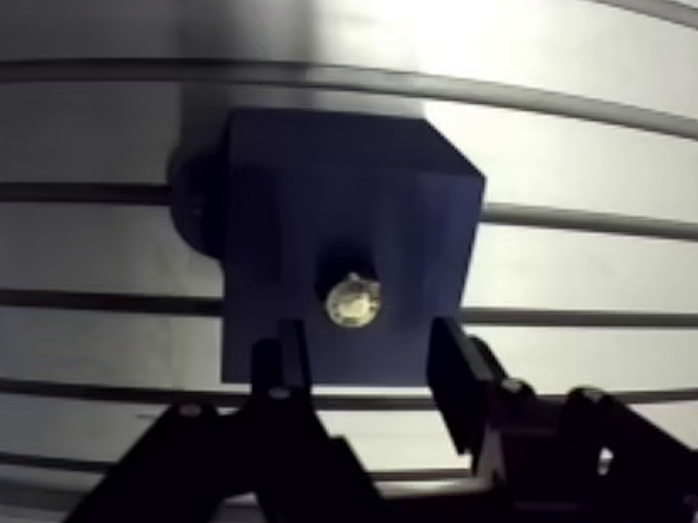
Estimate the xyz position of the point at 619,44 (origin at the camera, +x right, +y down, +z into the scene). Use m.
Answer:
(0.115, -0.090, 0.242)

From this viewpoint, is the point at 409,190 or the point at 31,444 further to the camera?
the point at 31,444

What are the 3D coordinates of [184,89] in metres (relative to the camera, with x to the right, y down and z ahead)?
(-0.060, -0.064, 0.227)

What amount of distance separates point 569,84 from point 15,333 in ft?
0.860

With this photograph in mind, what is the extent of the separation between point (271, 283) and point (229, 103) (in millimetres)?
82

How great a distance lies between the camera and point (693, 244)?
293 mm

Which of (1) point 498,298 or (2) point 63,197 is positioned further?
(1) point 498,298

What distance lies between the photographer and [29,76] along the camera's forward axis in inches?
8.65

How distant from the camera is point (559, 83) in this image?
0.809 feet

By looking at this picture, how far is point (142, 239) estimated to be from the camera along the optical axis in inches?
9.88

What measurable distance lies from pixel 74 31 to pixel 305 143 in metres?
0.099

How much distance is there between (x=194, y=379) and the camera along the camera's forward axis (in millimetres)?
285

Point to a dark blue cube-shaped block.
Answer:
(337, 194)

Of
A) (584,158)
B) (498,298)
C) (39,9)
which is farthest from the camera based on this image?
(498,298)

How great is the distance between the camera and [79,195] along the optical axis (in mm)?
244

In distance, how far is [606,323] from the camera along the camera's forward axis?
30.9 cm

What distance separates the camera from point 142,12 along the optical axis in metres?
0.212

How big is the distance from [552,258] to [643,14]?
0.116 m
